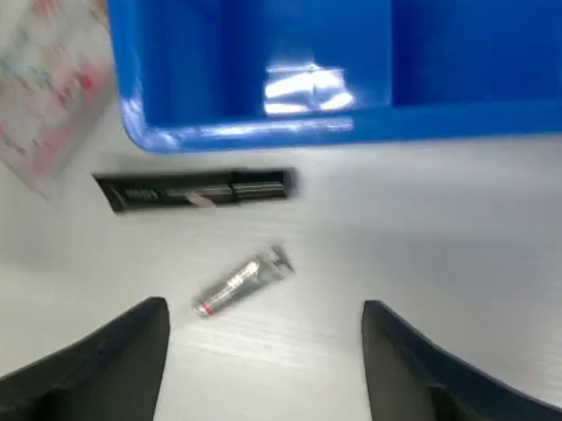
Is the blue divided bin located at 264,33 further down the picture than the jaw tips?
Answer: no
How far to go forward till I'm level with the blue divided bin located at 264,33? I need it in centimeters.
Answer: 15.2
